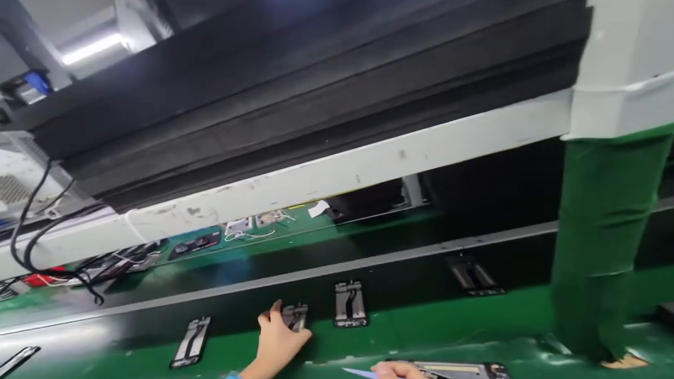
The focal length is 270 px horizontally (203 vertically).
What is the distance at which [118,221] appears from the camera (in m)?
0.278

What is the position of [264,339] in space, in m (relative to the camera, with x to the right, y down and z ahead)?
(-0.131, 0.369, 0.434)

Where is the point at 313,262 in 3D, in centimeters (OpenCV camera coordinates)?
(-10.6, 43.0, 114.0)

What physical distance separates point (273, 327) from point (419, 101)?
52.5 cm

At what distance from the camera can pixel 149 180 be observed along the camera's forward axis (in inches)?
10.82

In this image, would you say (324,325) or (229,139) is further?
(324,325)

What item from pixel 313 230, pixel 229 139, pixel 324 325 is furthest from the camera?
pixel 313 230

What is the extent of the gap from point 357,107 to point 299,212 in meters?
1.027

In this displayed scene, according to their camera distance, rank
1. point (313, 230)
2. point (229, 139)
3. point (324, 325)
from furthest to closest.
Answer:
point (313, 230) > point (324, 325) > point (229, 139)

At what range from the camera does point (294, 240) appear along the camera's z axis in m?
1.000

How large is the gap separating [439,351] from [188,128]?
56.3 centimetres

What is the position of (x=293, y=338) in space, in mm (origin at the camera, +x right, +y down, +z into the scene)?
(-78, 365, 441)

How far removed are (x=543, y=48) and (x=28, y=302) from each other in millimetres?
2240

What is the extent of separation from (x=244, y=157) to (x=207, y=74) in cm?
9.5

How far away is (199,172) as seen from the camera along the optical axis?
282 millimetres

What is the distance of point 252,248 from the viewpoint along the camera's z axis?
103.1cm

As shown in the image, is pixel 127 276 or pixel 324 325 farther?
pixel 127 276

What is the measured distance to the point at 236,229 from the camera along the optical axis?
4.073ft

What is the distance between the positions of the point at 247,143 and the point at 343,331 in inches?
20.33

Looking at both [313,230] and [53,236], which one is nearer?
[53,236]

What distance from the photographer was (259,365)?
14.62 inches

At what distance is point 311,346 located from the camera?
1.589 ft

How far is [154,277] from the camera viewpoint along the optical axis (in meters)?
1.080
